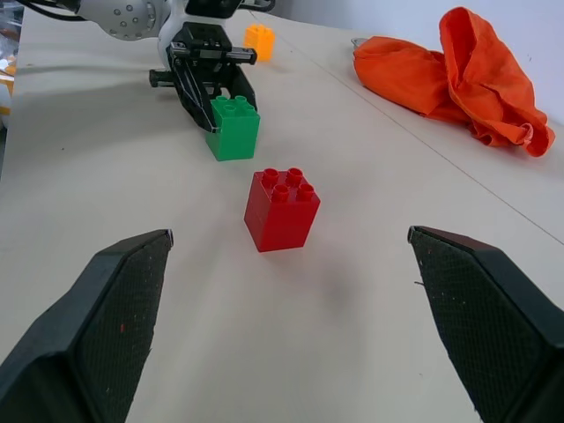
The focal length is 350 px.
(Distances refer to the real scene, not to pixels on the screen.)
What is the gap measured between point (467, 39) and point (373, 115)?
196 mm

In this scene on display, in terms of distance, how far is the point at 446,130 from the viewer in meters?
0.473

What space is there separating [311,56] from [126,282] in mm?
616

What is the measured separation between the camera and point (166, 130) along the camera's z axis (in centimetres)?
30.5

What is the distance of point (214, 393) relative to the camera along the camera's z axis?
5.80 inches

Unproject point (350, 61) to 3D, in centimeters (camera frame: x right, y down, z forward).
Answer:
(14.0, -28.0, 65.0)

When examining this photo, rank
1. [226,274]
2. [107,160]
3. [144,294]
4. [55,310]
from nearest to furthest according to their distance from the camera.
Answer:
[55,310] → [144,294] → [226,274] → [107,160]

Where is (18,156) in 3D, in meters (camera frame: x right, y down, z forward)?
(-0.177, -0.037, 0.238)

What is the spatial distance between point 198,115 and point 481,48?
0.441 meters

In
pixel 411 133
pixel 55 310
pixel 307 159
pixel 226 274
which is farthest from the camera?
pixel 411 133

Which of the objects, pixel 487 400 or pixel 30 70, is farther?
pixel 30 70

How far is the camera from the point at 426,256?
0.094 metres

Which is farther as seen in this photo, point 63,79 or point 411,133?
point 411,133

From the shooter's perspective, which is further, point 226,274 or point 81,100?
point 81,100

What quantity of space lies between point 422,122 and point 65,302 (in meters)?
0.497

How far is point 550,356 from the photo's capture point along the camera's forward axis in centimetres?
5.6

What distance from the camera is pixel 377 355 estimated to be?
177 millimetres

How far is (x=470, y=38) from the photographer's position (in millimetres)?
493

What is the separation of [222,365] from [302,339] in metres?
0.043

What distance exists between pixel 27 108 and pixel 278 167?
0.697ft

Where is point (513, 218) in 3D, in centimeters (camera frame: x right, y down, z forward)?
(22.1, 0.8, 32.0)

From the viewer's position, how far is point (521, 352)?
2.37 inches

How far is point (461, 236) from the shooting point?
0.086 meters
